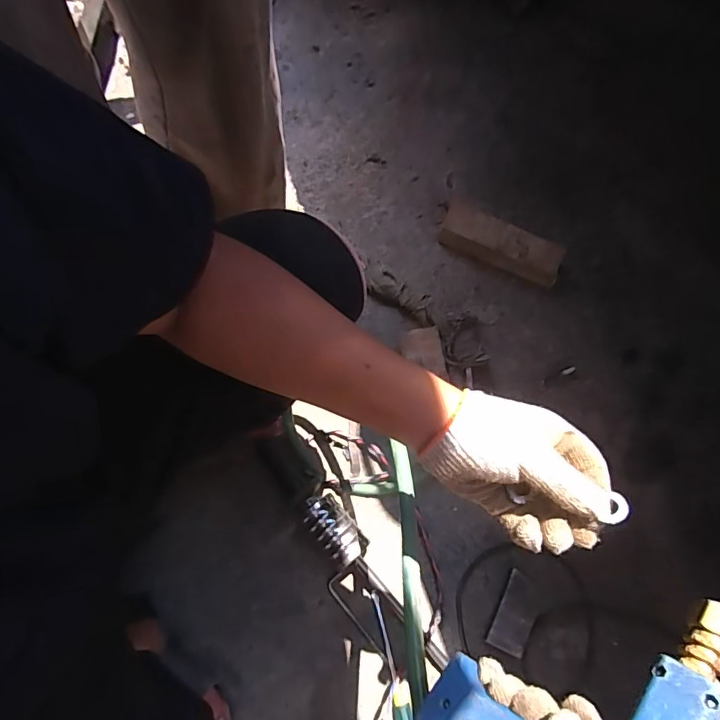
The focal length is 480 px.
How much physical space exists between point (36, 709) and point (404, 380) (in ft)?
1.024

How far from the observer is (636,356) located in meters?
0.851

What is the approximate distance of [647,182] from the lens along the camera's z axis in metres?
0.944

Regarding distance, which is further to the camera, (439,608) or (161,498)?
(439,608)

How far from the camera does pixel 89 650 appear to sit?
368 mm

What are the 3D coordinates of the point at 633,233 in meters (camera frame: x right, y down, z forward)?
(0.521, -0.234, 0.913)

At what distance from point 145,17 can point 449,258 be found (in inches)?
22.55

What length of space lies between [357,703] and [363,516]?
0.264 metres

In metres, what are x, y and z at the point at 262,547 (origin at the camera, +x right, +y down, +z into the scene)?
(-0.148, 0.293, 0.728)

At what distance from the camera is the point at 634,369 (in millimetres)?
844

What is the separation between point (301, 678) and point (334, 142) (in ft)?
3.056

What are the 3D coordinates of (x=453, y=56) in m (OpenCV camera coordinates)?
(0.197, -0.607, 1.049)

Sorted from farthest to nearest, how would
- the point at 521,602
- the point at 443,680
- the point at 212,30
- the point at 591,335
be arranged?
the point at 591,335
the point at 521,602
the point at 212,30
the point at 443,680

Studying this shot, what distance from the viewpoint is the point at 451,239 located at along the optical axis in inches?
35.22

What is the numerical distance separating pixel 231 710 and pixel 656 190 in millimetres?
1141

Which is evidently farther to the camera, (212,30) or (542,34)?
(542,34)

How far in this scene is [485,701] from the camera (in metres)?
0.297

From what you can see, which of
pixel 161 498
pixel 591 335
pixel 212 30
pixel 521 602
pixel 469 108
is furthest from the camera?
pixel 469 108

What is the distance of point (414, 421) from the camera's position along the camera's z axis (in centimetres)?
34.3

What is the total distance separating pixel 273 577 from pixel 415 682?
1.308 ft

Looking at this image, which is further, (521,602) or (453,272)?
(453,272)

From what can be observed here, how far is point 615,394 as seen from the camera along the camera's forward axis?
828 millimetres

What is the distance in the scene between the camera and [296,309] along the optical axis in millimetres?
361
